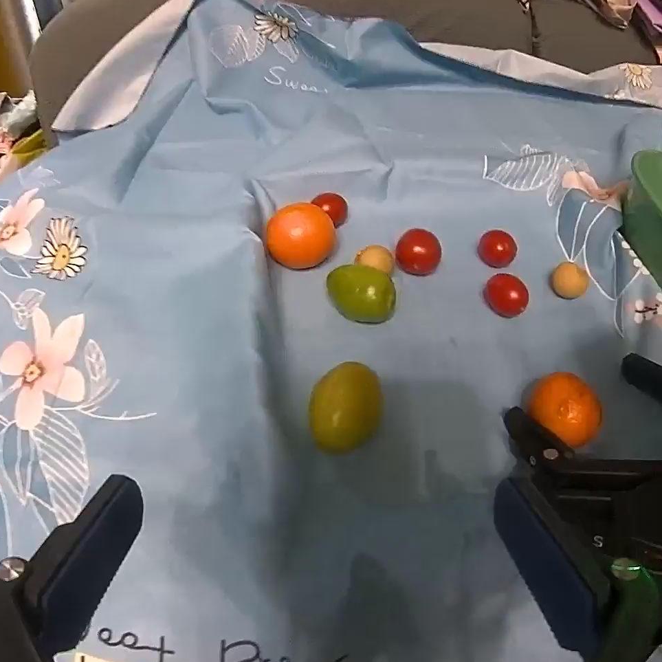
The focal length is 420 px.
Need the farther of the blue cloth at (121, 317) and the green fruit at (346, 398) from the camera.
The blue cloth, I'd say.

